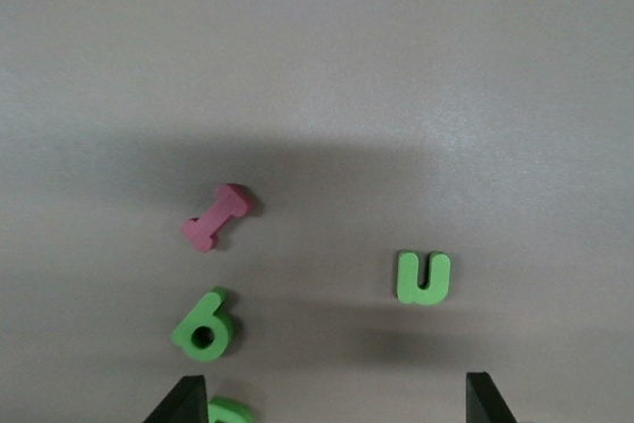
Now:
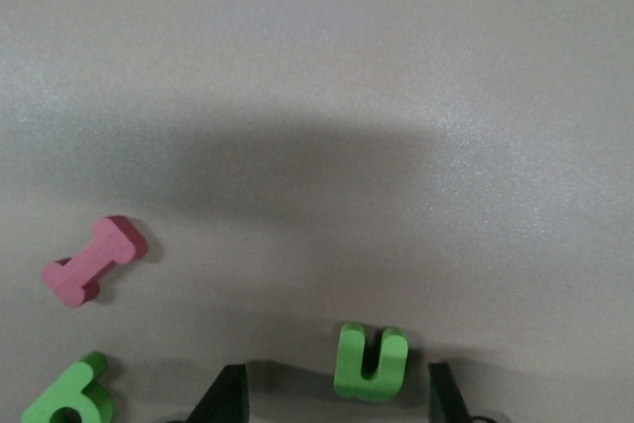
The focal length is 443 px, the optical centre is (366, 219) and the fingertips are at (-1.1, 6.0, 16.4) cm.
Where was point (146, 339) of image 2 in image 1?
[255, 276]
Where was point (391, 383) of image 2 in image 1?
[440, 291]
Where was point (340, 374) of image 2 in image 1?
[401, 286]
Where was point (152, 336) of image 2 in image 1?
[259, 274]
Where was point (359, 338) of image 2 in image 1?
[414, 259]
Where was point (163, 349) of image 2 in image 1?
[268, 281]
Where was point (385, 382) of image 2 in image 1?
[436, 290]
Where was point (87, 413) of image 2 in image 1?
[218, 330]
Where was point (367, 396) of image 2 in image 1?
[423, 301]
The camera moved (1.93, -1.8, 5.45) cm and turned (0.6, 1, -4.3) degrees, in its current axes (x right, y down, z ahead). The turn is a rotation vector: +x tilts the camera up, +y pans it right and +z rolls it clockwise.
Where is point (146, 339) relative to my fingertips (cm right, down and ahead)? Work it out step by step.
In image 1: (255, 276)
Lens distortion: small
With the camera's turn undone = (255, 276) rotated by (-0.6, -1, 4.3) degrees = (242, 272)
Parallax in x = 242 − 146 = 96 px
Pixels from centre = 242 − 366 = -124 px
Depth = (focal length × move right − pixels from centre × move ahead) / parallax = (443 × 1.93 − (-124) × 5.45) / 96 = (854.99 − (-675.8)) / 96 = 1530.79 / 96 = 15.9 cm
Right of the camera = (x − centre x) × depth / focal length = (146 − 366) × 15.9 / 443 = -7.9 cm
Down from the camera = (y − centre y) × depth / focal length = (339 − 219) × 15.9 / 443 = 4.3 cm
From the fingertips = (right, down, depth) − fingertips = (-7.9, 4.3, 15.9) − (-1.1, 6.0, 16.4) = (-6.8, -1.7, -0.5) cm
Between the fingers? no
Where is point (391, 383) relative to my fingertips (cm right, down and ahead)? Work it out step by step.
In image 1: (440, 291)
Lens distortion: small
With the camera's turn undone = (440, 291) rotated by (-0.6, -1, 4.3) degrees = (426, 301)
Parallax in y = 301 − 383 = -82 px
Pixels from centre = 301 − 219 = 82 px
Depth = (focal length × move down − pixels from centre × move ahead) / parallax = (443 × (-1.8) − 82 × 5.45) / (-82) = (-797.4 − 446.9) / (-82) = -1244.3 / (-82) = 15.2 cm
Right of the camera = (x − centre x) × depth / focal length = (391 − 366) × 15.2 / 443 = 0.9 cm
Down from the camera = (y − centre y) × depth / focal length = (383 − 219) × 15.2 / 443 = 5.6 cm
From the fingertips = (right, down, depth) − fingertips = (0.9, 5.6, 15.2) − (-1.1, 6.0, 16.4) = (2.0, -0.4, -1.2) cm
Between the fingers? yes
